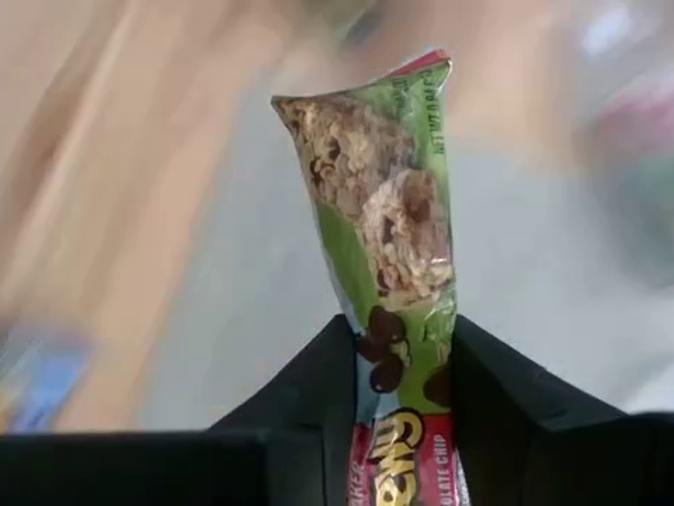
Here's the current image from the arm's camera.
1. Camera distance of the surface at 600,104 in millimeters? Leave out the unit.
300
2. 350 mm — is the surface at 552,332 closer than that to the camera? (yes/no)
Yes
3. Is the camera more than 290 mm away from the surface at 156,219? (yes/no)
No
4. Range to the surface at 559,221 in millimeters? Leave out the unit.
262
